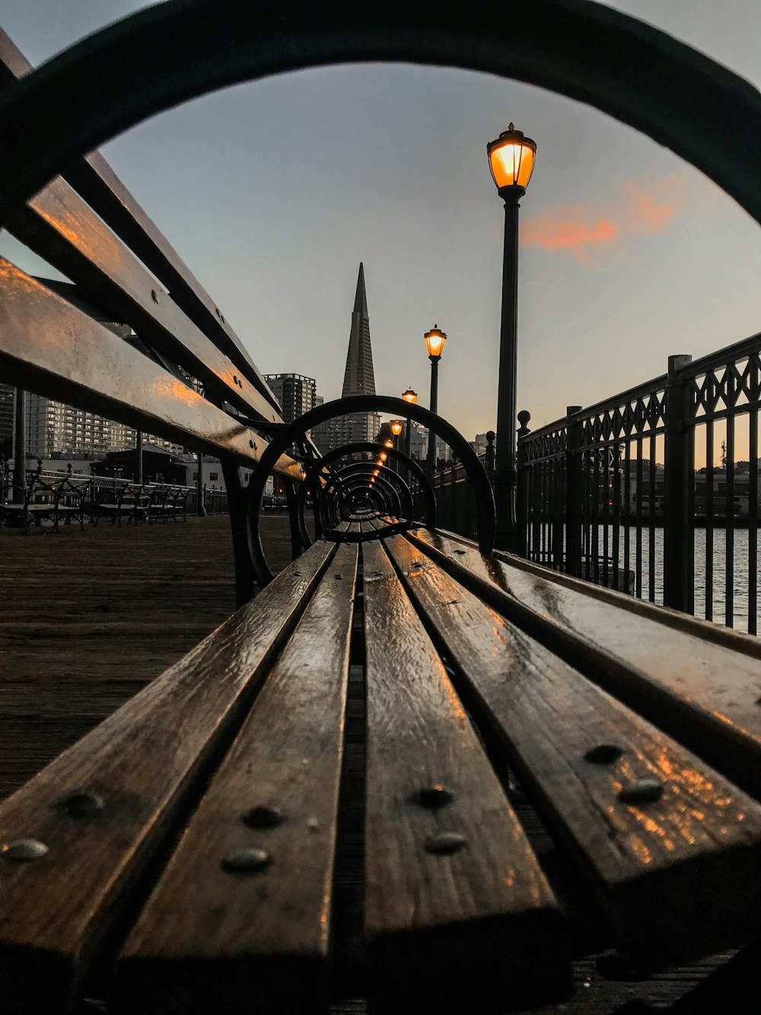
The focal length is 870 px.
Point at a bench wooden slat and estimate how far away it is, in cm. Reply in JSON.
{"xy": [127, 289], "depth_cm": 169.4}
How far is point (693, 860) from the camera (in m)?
1.090
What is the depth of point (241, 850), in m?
1.116
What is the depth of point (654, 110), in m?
1.247
